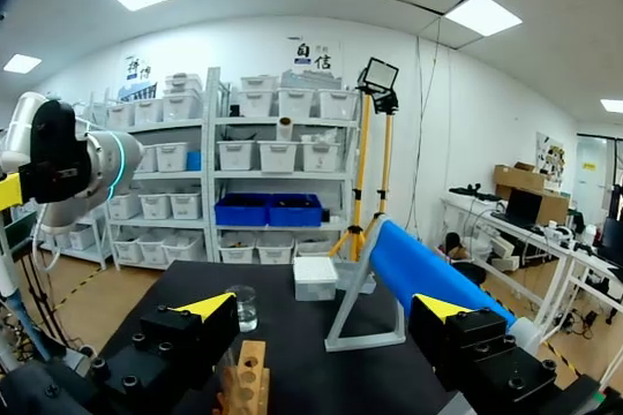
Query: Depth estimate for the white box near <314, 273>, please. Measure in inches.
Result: about 23.6 inches
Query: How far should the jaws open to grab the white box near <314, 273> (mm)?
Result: about 104 millimetres
